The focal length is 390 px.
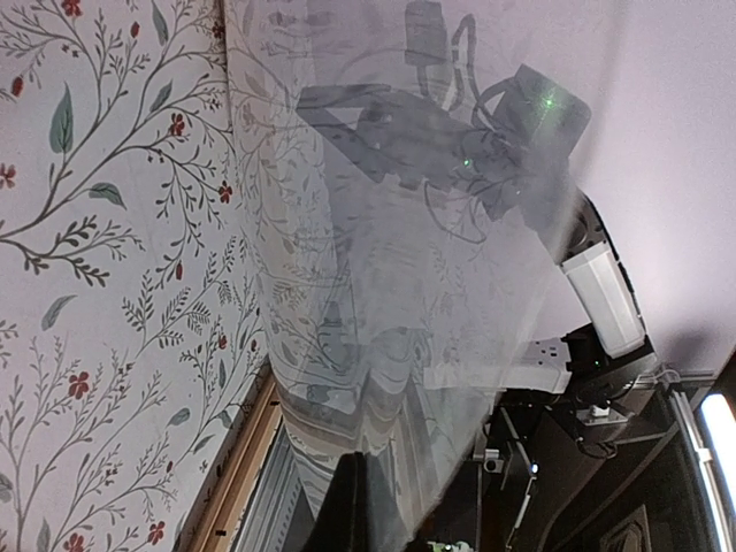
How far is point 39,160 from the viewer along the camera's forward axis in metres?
0.123

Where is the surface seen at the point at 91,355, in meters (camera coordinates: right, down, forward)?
(-0.136, 0.042, 0.160)

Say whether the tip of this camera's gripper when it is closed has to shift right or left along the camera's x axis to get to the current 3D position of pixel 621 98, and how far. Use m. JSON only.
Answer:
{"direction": "right", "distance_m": 0.376}

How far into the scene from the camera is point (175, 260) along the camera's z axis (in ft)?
0.754

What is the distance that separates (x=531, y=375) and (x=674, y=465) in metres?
3.098

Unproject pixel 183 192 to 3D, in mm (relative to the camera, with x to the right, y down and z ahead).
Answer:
(-117, -50, 232)

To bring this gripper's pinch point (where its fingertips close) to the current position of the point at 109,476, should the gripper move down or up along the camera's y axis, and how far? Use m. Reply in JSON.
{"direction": "down", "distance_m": 0.060}

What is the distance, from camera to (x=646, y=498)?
2311 millimetres

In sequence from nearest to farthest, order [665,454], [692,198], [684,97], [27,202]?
[27,202] → [684,97] → [692,198] → [665,454]

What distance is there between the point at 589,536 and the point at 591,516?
0.208m

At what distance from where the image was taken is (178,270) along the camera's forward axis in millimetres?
233

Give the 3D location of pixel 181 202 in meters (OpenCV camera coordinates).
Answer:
(-0.118, -0.044, 0.231)

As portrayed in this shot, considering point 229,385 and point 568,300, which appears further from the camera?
point 568,300

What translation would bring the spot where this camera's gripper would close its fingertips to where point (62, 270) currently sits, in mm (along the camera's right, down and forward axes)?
(-138, -52, 49)

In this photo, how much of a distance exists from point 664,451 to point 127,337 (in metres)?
3.609

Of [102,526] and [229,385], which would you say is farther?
[229,385]

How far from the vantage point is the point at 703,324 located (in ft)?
2.052

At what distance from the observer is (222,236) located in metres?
0.284

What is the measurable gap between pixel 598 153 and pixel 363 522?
617mm

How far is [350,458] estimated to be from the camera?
0.283 ft

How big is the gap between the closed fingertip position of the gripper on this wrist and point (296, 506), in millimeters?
440

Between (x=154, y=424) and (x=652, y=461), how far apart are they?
366.5 centimetres

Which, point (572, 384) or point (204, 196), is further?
point (572, 384)

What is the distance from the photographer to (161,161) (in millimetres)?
207

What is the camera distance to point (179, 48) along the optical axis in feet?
0.673

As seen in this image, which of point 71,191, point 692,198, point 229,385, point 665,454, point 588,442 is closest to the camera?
point 71,191

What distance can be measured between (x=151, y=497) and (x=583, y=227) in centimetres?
39.3
